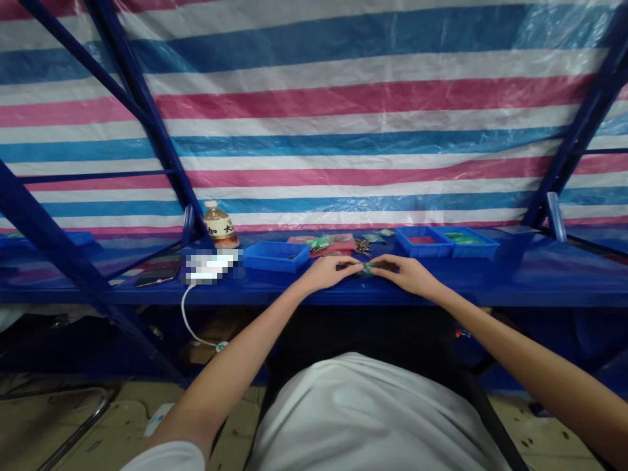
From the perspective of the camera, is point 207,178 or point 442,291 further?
point 207,178

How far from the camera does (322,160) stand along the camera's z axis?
670mm

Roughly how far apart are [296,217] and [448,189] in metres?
0.537

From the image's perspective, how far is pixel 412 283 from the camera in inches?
13.65

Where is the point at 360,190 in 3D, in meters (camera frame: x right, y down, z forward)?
(0.168, -0.213, 0.725)

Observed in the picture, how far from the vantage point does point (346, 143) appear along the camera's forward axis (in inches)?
24.30

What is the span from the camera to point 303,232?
0.779m

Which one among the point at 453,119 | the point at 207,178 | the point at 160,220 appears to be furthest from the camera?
the point at 160,220

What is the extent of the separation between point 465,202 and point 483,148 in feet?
0.688

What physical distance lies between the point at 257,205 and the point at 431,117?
0.634 meters

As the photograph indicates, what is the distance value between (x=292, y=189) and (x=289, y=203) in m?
0.071

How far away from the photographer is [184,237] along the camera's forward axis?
0.721 meters

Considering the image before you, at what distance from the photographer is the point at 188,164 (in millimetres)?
683

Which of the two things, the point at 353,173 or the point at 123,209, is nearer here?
the point at 353,173

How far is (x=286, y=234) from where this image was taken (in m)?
0.817

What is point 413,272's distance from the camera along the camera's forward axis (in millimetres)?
352

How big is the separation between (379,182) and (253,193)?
444mm

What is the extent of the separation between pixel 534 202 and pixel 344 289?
738 mm

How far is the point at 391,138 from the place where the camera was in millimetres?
585

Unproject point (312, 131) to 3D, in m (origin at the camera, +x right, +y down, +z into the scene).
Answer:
(-0.002, -0.404, 0.610)

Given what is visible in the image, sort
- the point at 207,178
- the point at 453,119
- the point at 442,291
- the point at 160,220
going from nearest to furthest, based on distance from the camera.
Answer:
1. the point at 442,291
2. the point at 453,119
3. the point at 207,178
4. the point at 160,220

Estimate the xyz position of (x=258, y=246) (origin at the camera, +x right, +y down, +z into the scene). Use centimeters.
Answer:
(-14.6, 3.9, 55.1)
